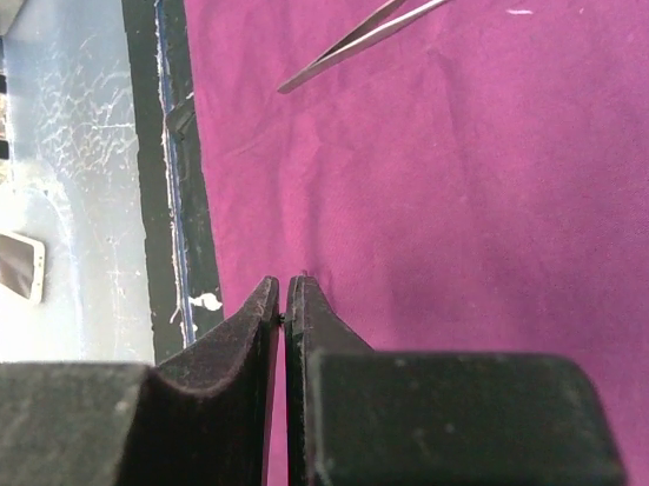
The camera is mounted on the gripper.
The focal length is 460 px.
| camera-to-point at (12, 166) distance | 67.2 cm |
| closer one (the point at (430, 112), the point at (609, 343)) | the point at (609, 343) |
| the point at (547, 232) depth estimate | 19.6 cm |
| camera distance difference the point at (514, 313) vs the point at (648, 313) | 3.1 cm |
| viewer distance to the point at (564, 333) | 19.2 cm |
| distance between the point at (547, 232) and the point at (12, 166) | 74.4 cm |
